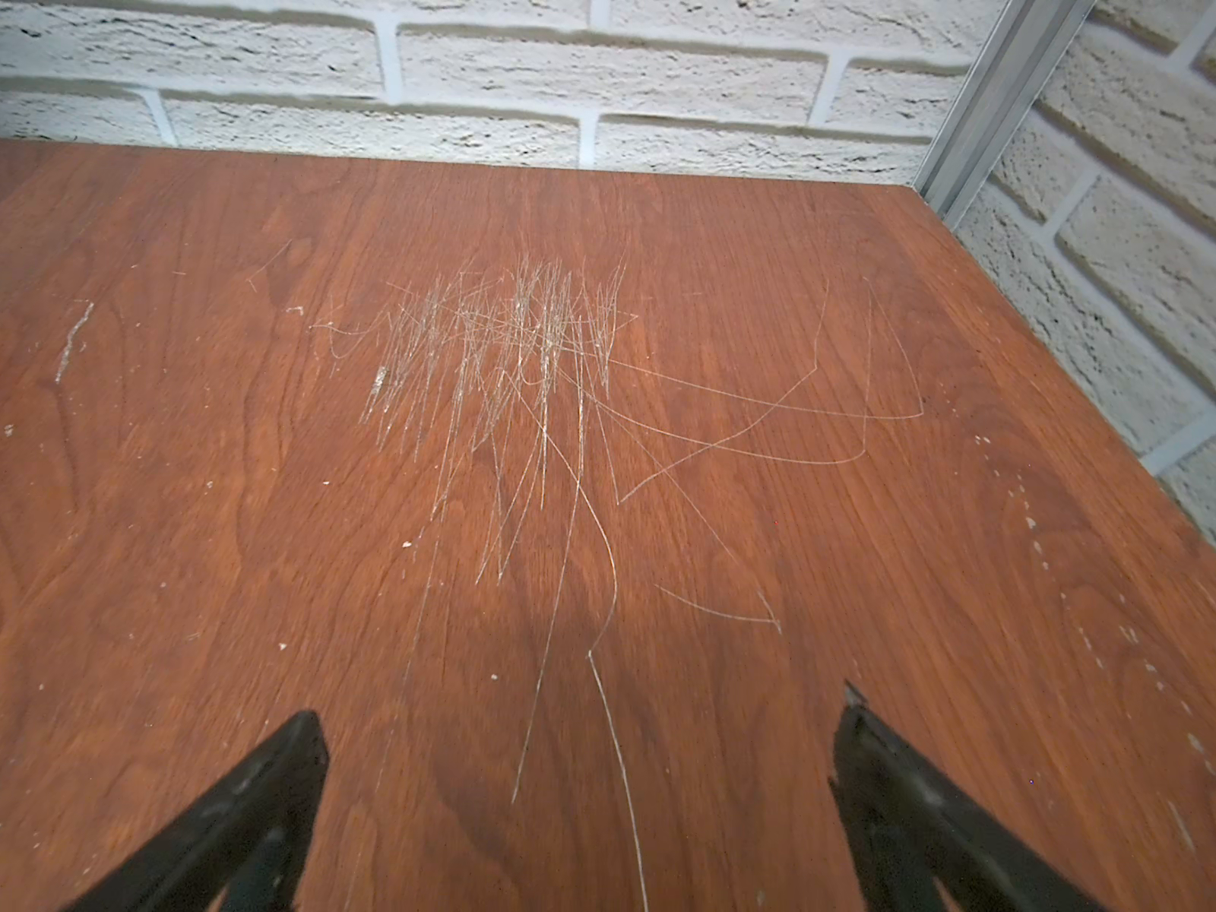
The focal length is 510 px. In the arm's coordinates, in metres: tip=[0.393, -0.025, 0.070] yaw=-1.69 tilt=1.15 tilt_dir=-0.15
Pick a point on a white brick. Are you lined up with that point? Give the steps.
White brick: at (1122, 378)
Where the gripper would land if lowered vertically: (577, 802)
Gap right in the image ≈ 0.315 m
Gap up in the image ≈ 0.203 m
Image right, in the arm's axes = (cos(yaw), sin(yaw)) = (cos(-1.69), sin(-1.69)) = (-0.119, -0.993)
Image up, in the arm's axes = (-sin(yaw), cos(yaw)) = (0.993, -0.119)
Move = gap right * image right + gap up * image up = 0.315 * (-0.119, -0.993) + 0.203 * (0.993, -0.119) = (0.164, -0.337) m
Target = tip + move = (0.393, -0.025) + (0.164, -0.337) = (0.557, -0.362) m
Distance to move = sqrt(0.164^2 + (-0.337)^2) = 0.375 m
Lined up (within 0.02 m)? 0.375 >= 0.02, so no
